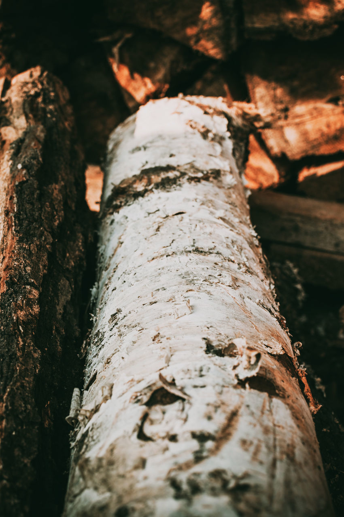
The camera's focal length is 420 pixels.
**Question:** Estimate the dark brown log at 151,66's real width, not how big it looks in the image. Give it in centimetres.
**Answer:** 12.5 centimeters.

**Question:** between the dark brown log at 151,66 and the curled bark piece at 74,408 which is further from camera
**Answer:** The dark brown log.

